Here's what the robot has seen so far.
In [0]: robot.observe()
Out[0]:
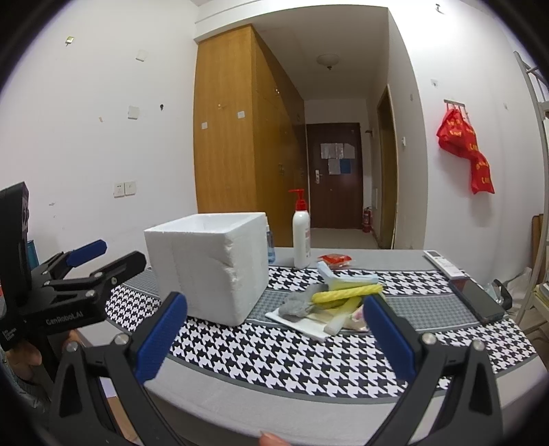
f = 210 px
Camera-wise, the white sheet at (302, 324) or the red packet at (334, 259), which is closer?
The white sheet.
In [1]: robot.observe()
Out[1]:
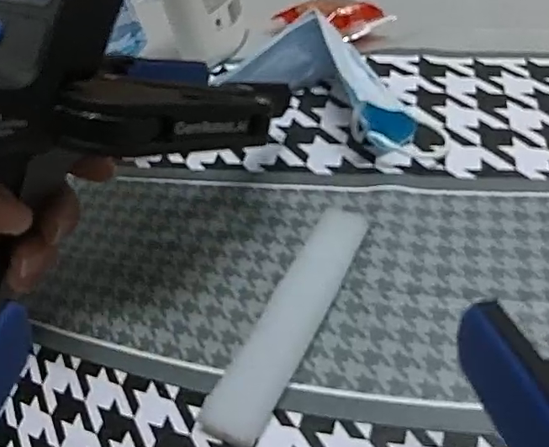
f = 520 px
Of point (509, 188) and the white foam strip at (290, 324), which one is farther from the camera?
Point (509, 188).
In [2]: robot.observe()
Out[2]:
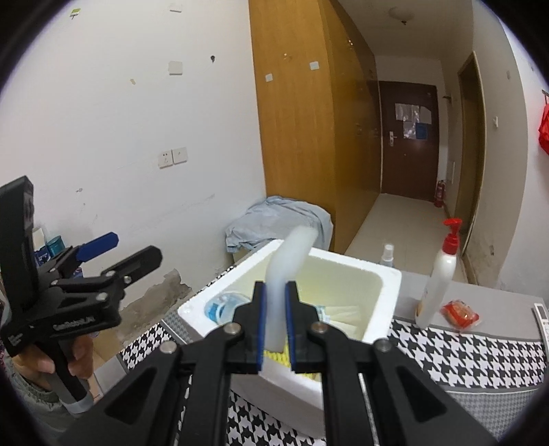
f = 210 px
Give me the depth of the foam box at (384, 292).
18.3 cm.
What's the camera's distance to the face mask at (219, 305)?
19.0 cm.
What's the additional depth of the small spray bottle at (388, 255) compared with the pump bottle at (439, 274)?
7.7 cm.
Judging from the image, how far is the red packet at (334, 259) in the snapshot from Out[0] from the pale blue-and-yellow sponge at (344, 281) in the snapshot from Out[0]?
17.1 cm.
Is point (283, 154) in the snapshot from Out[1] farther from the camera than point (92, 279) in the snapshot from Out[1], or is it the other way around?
Point (283, 154) in the snapshot from Out[1].
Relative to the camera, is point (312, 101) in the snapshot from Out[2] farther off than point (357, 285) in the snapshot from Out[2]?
Yes.
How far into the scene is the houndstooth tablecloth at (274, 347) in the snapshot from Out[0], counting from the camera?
27.3 cm.
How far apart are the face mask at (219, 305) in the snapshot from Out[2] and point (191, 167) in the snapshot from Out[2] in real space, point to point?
108.6 cm.
